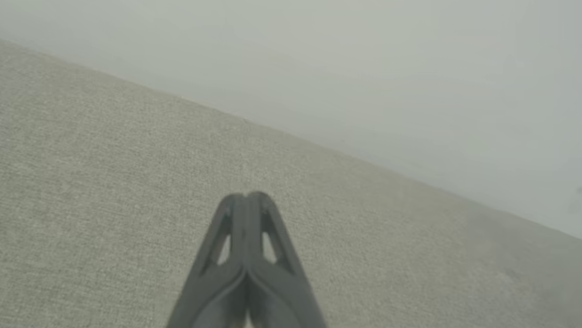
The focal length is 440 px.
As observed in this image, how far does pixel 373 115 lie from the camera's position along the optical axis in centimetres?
69.7

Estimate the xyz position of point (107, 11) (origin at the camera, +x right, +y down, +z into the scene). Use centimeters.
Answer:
(-24.6, -20.7, 57.4)

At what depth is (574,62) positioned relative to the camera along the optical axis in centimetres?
68.9

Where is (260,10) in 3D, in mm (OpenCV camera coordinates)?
(-42, -210, 596)

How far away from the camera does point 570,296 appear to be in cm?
43.0

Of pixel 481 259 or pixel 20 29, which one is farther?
pixel 20 29

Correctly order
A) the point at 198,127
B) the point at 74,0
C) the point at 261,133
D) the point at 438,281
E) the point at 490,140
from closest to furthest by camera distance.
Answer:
1. the point at 438,281
2. the point at 198,127
3. the point at 261,133
4. the point at 74,0
5. the point at 490,140

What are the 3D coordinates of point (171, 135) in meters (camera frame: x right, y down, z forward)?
(-0.101, -0.024, 0.363)

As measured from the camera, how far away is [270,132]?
0.46 metres

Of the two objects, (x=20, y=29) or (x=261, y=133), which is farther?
(x=20, y=29)

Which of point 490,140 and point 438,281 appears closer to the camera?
point 438,281

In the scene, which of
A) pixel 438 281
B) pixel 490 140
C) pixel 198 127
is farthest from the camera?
pixel 490 140

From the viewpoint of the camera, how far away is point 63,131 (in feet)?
0.99

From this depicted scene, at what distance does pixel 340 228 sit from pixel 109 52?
1.454ft

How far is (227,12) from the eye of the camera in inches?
23.32

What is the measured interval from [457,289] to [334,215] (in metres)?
0.11

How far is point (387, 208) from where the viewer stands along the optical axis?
416 mm

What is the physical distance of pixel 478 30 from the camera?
645mm

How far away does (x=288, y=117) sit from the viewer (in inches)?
26.91

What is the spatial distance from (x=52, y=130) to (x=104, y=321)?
0.520 feet

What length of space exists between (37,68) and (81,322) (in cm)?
27.0

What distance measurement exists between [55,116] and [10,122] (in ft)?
0.11

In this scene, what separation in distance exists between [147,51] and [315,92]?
25.1 centimetres
